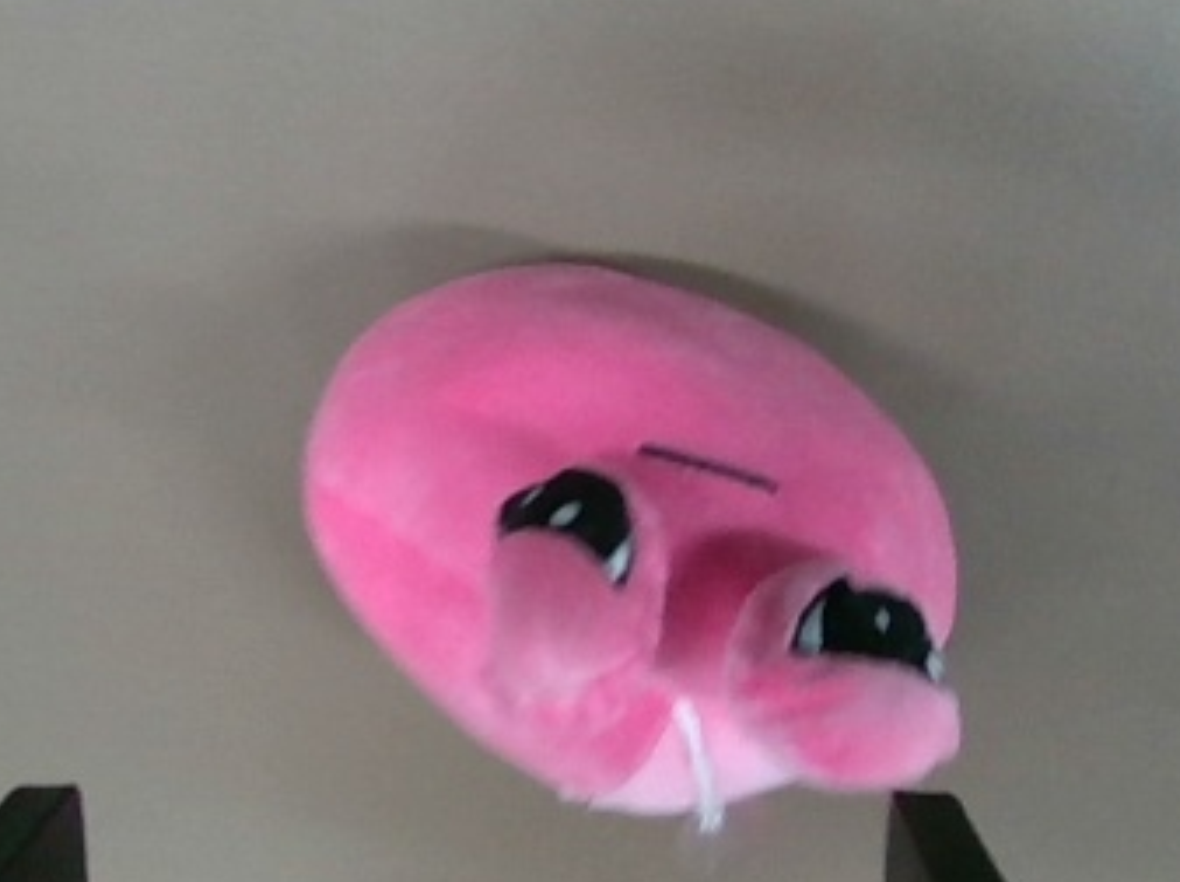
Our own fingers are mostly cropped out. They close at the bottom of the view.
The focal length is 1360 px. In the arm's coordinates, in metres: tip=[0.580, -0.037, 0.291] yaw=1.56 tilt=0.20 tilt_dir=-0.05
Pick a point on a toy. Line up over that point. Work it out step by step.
Toy: at (628, 533)
Spot straight below the gripper: (534, 399)
Gap right in the picture ≈ 0.022 m
Gap up in the picture ≈ -0.015 m
Picture right, in the arm's axes = (cos(yaw), sin(yaw)) = (cos(1.56), sin(1.56)) = (0.011, 1.000)
Picture up, in the arm's axes = (-sin(yaw), cos(yaw)) = (-1.000, 0.011)
Move = gap right · picture right + gap up · picture up = 0.022 · (0.011, 1.000) + (-0.015) · (-1.000, 0.011) = (0.015, 0.022) m
Goal = tip + move = (0.580, -0.037) + (0.015, 0.022) = (0.595, -0.015) m
Length of the move = √(0.015² + 0.022²) = 0.027 m
Lined up to begin with (within 0.02 m)? 0.027 ≥ 0.02, so no
